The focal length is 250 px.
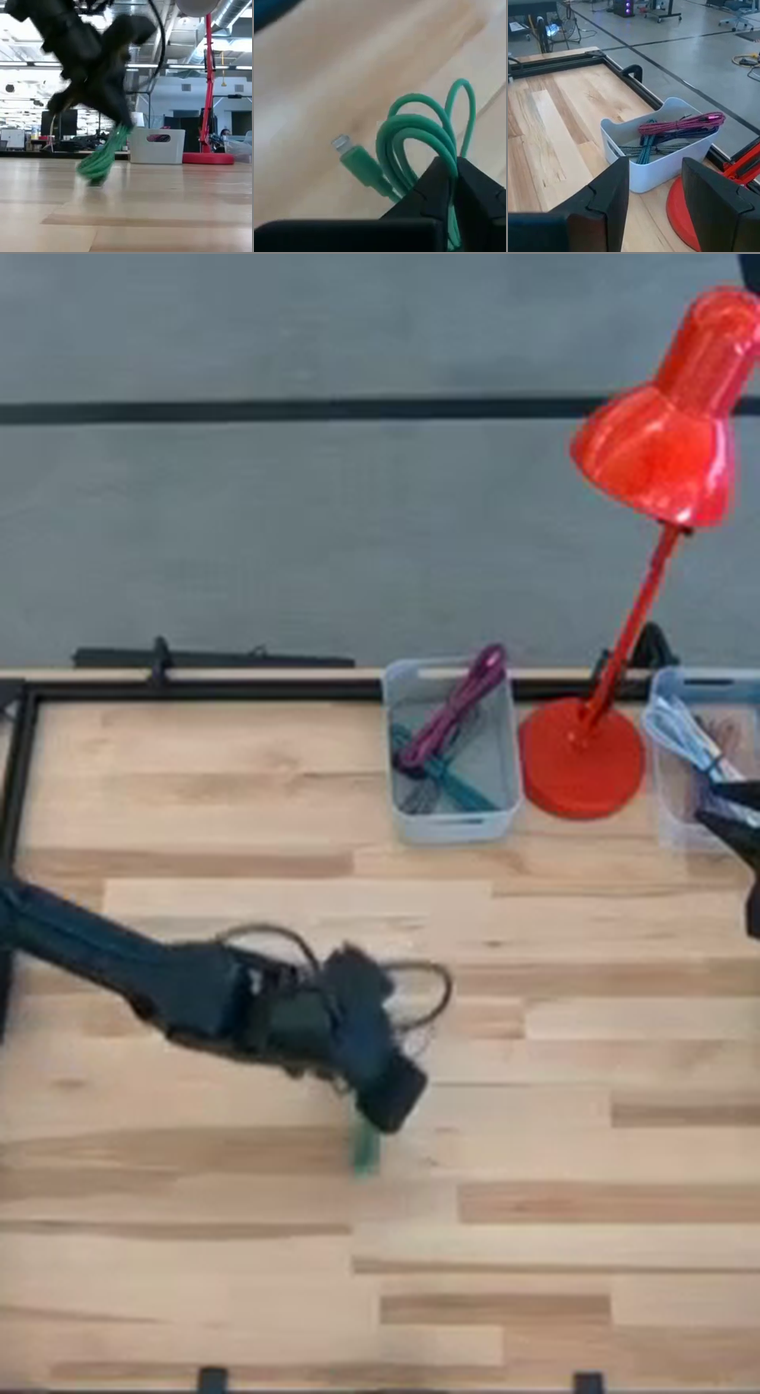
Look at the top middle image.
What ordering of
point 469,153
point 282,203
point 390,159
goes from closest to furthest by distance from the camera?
point 390,159, point 282,203, point 469,153

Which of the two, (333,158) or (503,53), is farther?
(503,53)

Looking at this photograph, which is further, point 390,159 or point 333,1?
point 333,1

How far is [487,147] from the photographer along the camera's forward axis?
16.9cm

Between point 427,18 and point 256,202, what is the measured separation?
0.495 feet

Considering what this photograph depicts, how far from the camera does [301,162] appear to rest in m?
0.147

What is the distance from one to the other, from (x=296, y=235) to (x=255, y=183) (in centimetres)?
11.6

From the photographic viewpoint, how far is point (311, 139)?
149 mm

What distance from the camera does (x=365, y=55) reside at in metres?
0.160

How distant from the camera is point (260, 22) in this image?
0.151 meters

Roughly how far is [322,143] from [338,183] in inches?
0.98

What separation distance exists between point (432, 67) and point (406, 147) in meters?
0.058

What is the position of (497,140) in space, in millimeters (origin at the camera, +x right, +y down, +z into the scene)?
(85, 11, 171)

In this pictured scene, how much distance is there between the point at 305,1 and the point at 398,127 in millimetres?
109

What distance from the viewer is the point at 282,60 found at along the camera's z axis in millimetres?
151

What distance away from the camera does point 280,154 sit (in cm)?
14.5

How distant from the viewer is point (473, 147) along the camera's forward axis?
167 mm

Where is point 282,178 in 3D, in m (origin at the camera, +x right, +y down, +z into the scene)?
(-0.050, 0.028, 0.144)

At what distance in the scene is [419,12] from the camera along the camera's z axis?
0.170 metres

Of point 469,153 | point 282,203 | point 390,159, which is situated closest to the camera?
point 390,159

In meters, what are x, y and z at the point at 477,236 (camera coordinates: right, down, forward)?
(0.026, 0.030, 0.064)

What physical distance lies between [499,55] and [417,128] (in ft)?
0.423
